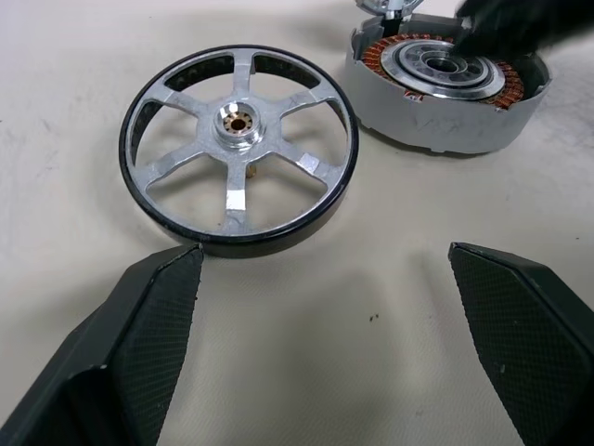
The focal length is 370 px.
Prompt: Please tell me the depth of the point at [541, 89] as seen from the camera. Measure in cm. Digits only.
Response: 15

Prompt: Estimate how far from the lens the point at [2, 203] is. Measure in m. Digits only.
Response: 0.13

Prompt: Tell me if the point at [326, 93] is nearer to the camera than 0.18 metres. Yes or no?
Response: yes

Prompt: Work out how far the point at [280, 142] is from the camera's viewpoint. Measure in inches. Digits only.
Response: 5

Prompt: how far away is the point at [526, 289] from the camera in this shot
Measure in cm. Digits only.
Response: 7

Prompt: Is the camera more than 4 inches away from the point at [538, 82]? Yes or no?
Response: yes

